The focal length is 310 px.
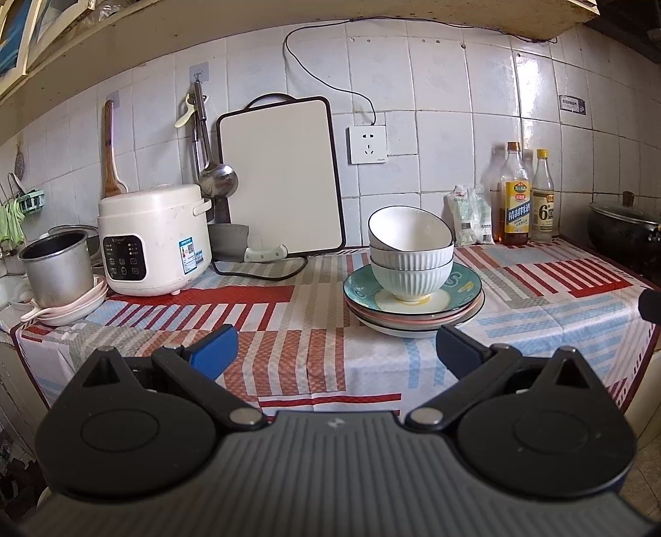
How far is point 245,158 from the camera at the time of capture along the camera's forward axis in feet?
2.222

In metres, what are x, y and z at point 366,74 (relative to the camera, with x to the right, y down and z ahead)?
(0.079, -0.429, 0.637)

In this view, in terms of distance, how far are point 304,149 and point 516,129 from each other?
555mm

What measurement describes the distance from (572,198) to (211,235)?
3.332 feet

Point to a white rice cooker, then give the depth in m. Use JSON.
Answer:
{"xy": [153, 239], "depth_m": 0.496}

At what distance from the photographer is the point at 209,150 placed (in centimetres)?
67.7

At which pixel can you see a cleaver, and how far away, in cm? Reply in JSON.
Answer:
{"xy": [243, 250], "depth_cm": 71.1}

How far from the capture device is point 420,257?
366 mm

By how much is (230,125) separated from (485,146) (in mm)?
628

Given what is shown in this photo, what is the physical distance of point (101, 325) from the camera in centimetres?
43.3

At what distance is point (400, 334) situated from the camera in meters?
0.362

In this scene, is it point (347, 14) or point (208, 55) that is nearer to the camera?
point (347, 14)

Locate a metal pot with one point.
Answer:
[58, 272]

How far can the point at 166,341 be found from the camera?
40.0cm

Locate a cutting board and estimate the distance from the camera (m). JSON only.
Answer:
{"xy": [281, 177], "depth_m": 0.686}

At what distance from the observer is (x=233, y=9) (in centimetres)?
46.7

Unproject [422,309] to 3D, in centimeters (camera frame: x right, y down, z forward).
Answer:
(12.0, 7.0, 39.8)

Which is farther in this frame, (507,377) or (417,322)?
(417,322)

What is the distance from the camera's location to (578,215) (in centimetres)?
72.1

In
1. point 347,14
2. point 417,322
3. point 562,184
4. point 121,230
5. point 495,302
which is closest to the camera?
point 417,322

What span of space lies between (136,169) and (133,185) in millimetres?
46
